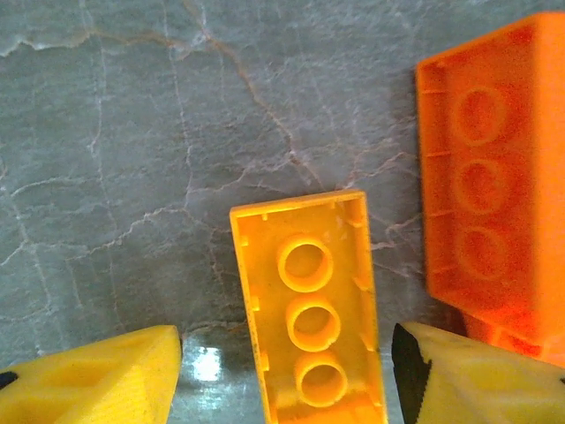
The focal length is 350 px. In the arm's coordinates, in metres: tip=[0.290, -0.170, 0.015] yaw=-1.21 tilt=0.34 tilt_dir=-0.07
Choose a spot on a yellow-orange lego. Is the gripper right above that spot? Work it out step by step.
Yellow-orange lego: pixel (309, 309)
Spot straight below the gripper: (282, 341)
Error right in the picture ~ 0.007 m
Error up in the picture ~ 0.009 m
Picture right, in the arm's axes = (cos(yaw), sin(yaw)) = (cos(-1.21), sin(-1.21)) = (0.353, -0.936)
Picture up, in the arm's axes = (-sin(yaw), cos(yaw)) = (0.936, 0.353)
Move = error right * picture right + error up * picture up = 0.007 * (0.353, -0.936) + 0.009 * (0.936, 0.353) = (0.011, -0.003) m
Goal = tip + move = (0.290, -0.170) + (0.011, -0.003) = (0.301, -0.173) m
Length of the move = sqrt(0.011**2 + (-0.003)**2) = 0.011 m
Lined up (within 0.02 m)? 0.011 < 0.02, so yes
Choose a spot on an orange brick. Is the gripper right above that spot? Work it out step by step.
Orange brick: pixel (494, 203)
Spot straight below the gripper: (282, 341)
Error right in the picture ~ 0.050 m
Error up in the picture ~ 0.037 m
Picture right, in the arm's axes = (cos(yaw), sin(yaw)) = (cos(-1.21), sin(-1.21)) = (0.353, -0.936)
Picture up, in the arm's axes = (-sin(yaw), cos(yaw)) = (0.936, 0.353)
Move = error right * picture right + error up * picture up = 0.050 * (0.353, -0.936) + 0.037 * (0.936, 0.353) = (0.052, -0.034) m
Goal = tip + move = (0.290, -0.170) + (0.052, -0.034) = (0.342, -0.204) m
Length of the move = sqrt(0.052**2 + (-0.034)**2) = 0.062 m
Lined up (within 0.02 m)? 0.062 >= 0.02, so no
